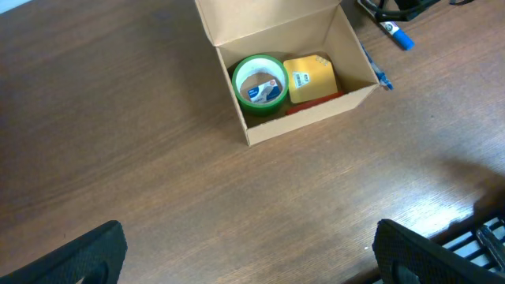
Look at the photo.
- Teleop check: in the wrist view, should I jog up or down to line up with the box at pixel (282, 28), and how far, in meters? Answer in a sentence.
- In tool coordinates, the vertical delta from the gripper's pointing axis to the box at pixel (282, 28) is 0.057 m up.
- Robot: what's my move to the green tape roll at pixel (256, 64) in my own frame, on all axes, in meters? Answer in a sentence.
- In gripper coordinates, the offset from the fingertips to the green tape roll at pixel (256, 64) is 0.005 m to the right, 0.002 m up and 0.368 m forward.
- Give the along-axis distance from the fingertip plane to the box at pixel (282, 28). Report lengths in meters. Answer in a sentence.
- In the pointing direction, the distance still to close between the jaws and the box at pixel (282, 28) is 0.341 m.
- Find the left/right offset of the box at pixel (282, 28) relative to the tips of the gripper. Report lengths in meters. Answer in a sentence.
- The left/right displacement of the box at pixel (282, 28) relative to the tool tip is 0.043 m to the right.
